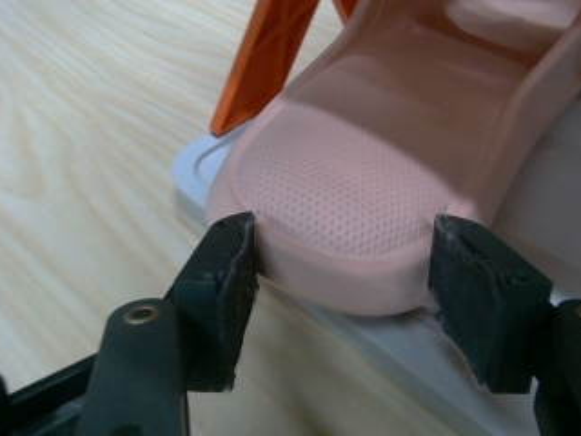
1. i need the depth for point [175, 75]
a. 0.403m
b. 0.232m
b
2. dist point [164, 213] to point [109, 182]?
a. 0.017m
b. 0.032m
b
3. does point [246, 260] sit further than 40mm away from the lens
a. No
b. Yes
b
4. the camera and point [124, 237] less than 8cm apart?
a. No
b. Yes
a
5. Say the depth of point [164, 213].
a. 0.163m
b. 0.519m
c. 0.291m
a
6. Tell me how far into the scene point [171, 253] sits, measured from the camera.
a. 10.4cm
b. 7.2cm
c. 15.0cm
c
